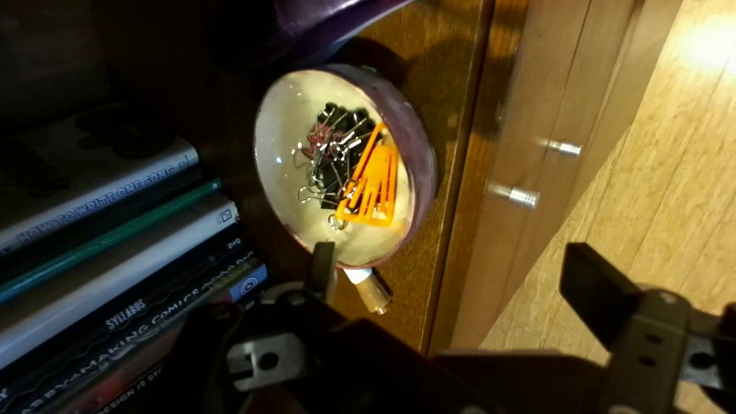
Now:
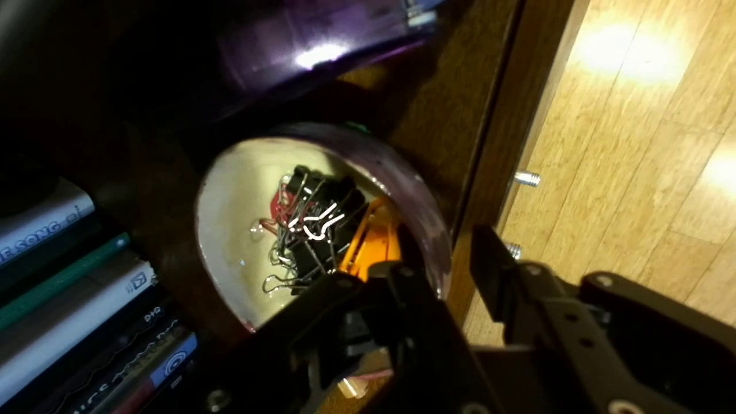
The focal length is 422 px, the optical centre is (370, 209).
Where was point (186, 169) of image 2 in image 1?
hidden
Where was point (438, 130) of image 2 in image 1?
[440, 69]
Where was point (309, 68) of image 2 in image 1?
[332, 13]
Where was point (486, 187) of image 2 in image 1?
[482, 118]
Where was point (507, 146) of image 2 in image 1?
[496, 81]
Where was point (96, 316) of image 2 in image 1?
[194, 237]
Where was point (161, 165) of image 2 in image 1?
[245, 119]
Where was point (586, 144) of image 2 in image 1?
[684, 145]
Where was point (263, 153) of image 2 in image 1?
[308, 89]
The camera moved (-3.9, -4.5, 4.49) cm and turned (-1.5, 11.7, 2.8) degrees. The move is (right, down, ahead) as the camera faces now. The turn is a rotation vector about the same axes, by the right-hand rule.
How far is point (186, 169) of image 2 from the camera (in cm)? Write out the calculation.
In image 1: hidden, so can't triangulate
Estimated depth: about 24.1 cm
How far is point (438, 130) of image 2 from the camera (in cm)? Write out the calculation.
In image 1: (440, 69)
Lens distortion: small
Without the rotation = (440, 69) rotated by (1.5, -11.7, -2.8) degrees = (346, 57)
Disparity in x = 346 - 438 = -92 px
Pixels from centre = 346 - 370 = -24 px
Depth = (focal length * move right - pixels from centre * move ahead) / disparity = (422 * (-3.9) - (-24) * 4.49) / (-92) = (-1645.8 - (-107.76)) / (-92) = -1538.04 / (-92) = 16.7 cm
